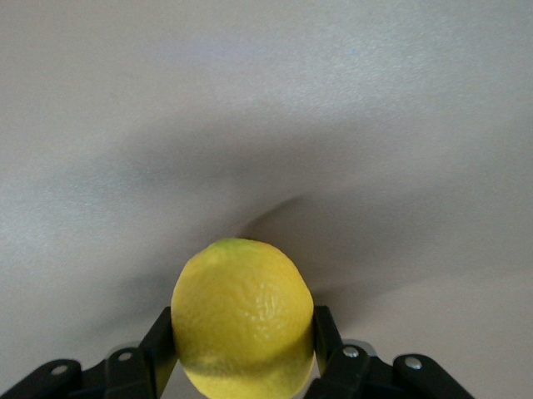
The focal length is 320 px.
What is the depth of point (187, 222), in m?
0.177
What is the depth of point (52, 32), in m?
0.159
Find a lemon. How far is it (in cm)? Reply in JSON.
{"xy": [241, 305], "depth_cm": 12.4}
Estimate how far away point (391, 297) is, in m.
0.178
